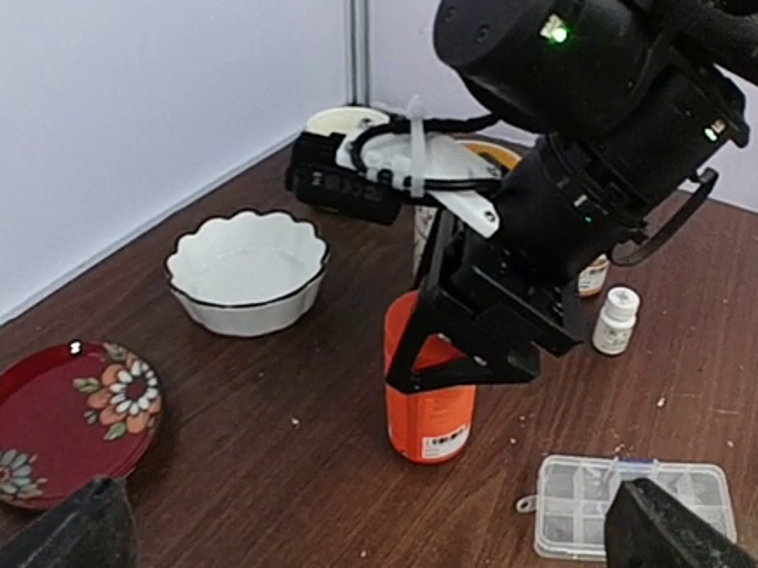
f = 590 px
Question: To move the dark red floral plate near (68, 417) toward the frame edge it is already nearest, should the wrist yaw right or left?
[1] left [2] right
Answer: 2

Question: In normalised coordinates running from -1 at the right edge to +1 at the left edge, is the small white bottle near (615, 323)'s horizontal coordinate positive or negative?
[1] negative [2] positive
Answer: 1

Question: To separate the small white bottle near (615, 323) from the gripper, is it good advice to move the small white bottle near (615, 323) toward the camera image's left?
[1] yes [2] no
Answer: 2

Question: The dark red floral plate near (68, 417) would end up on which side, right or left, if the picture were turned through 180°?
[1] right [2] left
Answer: 1

